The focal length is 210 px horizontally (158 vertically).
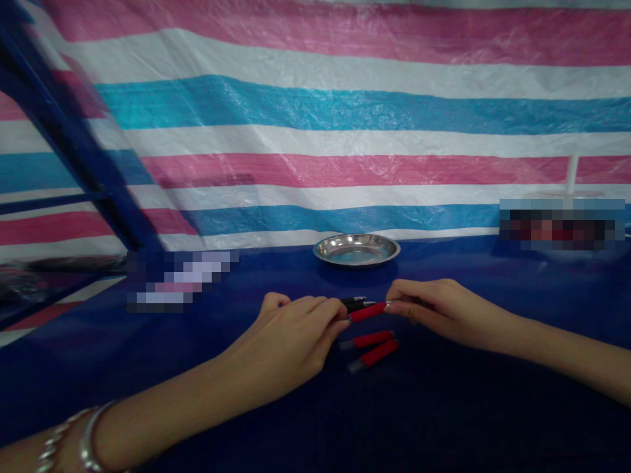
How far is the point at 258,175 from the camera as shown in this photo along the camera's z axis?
427 mm

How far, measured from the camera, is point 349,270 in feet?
1.188

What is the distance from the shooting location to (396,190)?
419 millimetres

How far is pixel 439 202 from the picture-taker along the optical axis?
0.429m

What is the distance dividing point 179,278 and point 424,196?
55.2cm

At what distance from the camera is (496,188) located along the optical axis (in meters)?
0.414

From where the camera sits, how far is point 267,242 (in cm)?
51.8

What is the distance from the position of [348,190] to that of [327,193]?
0.043m

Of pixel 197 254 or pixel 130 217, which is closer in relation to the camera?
pixel 130 217

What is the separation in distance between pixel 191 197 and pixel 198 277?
222mm

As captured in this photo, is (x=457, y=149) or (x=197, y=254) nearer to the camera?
(x=457, y=149)

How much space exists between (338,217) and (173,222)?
0.332 m

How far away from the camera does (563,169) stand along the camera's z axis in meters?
0.390

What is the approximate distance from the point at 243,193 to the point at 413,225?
37.1cm

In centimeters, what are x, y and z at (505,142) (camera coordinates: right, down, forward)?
(38.6, -25.4, 38.4)

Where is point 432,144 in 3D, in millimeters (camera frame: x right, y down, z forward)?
(224, -232, 383)

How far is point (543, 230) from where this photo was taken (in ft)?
1.716

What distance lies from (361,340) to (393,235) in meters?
0.346

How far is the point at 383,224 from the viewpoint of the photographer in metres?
0.466

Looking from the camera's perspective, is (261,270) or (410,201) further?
(261,270)

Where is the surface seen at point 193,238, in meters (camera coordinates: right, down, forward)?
(-0.250, 0.007, 0.495)
